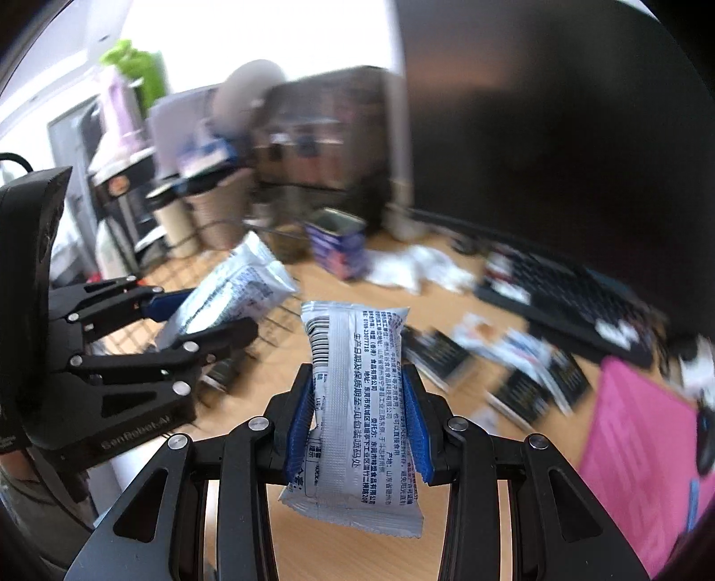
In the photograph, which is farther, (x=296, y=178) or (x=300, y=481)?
(x=296, y=178)

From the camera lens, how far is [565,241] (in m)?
0.228

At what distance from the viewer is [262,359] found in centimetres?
32.0

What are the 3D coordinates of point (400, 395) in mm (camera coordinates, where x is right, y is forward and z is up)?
(18, 104, -38)

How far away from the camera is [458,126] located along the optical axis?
0.762 ft

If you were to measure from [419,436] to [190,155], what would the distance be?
1.929ft

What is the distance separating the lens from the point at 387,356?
0.113 meters

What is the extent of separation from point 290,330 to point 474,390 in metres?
0.235

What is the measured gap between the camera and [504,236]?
27.8 cm

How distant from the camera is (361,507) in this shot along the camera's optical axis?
8.2cm

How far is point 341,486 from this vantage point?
0.085m

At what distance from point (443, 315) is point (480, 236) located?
11.2 cm

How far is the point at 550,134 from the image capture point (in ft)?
0.573

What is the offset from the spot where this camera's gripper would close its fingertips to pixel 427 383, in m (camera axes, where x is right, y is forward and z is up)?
(0.074, 0.145, -0.051)

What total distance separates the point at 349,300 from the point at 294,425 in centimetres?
30.9

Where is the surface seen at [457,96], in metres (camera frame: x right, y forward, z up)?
(0.102, 0.209, 0.206)

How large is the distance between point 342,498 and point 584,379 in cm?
28.4

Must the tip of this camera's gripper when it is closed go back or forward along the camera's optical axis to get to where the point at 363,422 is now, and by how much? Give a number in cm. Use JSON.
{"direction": "back", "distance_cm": 3.3}

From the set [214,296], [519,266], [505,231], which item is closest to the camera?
[214,296]

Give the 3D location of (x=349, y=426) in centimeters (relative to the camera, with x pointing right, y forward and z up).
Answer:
(-0.2, 9.6, -4.7)

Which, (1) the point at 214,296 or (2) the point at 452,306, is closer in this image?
(1) the point at 214,296

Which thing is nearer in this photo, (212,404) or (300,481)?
(300,481)

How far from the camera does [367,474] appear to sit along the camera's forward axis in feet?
0.284

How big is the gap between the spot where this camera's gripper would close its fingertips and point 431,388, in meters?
0.170

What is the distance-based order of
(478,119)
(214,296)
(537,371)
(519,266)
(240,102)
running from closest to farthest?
(214,296) → (478,119) → (537,371) → (519,266) → (240,102)

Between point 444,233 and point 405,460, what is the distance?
46.9 cm

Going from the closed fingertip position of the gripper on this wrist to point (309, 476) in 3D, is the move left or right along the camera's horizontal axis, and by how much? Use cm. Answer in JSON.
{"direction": "left", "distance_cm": 1.9}
